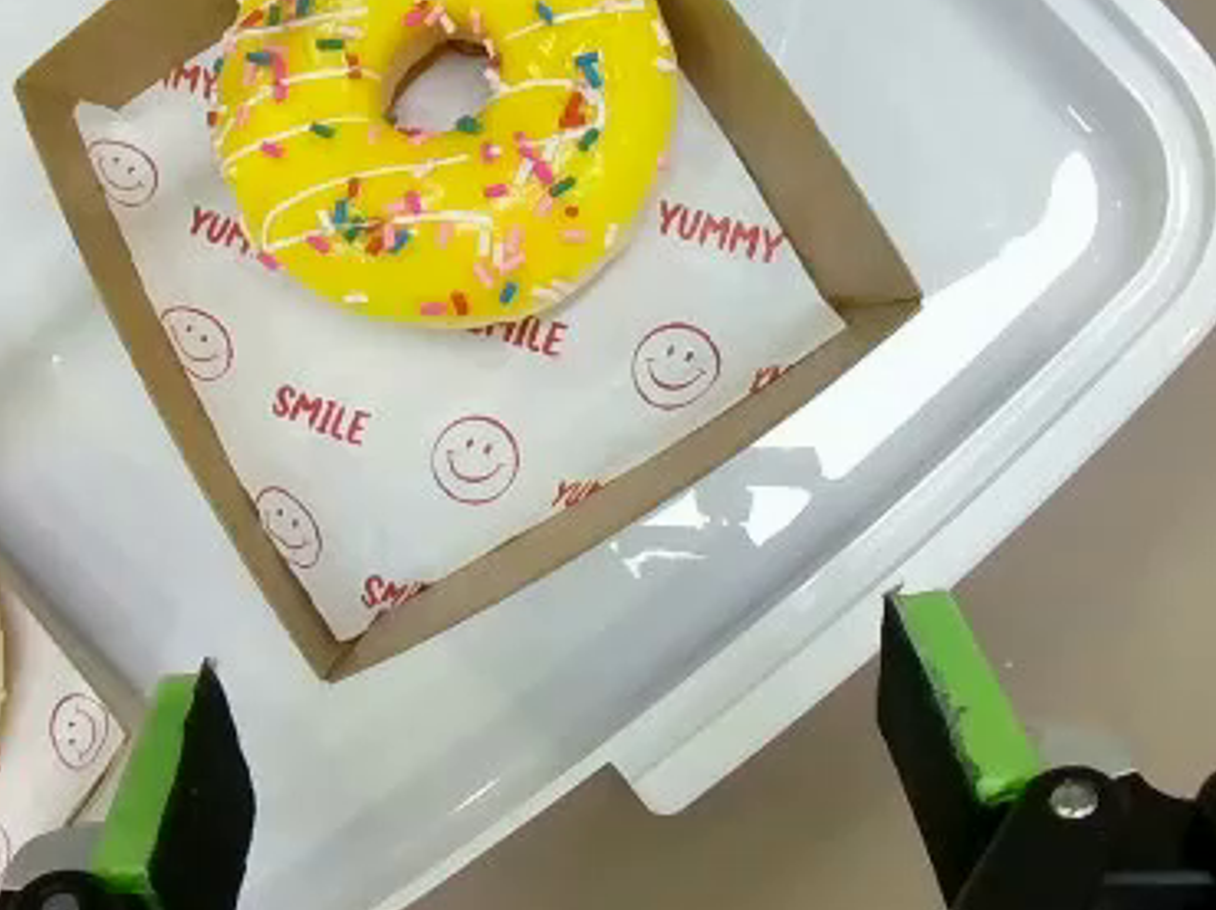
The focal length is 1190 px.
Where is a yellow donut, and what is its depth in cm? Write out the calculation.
Position in the image: (458, 228)
Opposite edges: (237, 24), (658, 164)
Size in pixels = √((658 - 237)² + (164 - 24)²) = 444 px
Physical size ≈ 8.7 cm
Depth = focal length × physical size / size in pixels = 1190 × 8.7 / 444 = 23.3 cm
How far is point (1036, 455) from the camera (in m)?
0.203
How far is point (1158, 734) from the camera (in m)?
0.215
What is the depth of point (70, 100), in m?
0.247
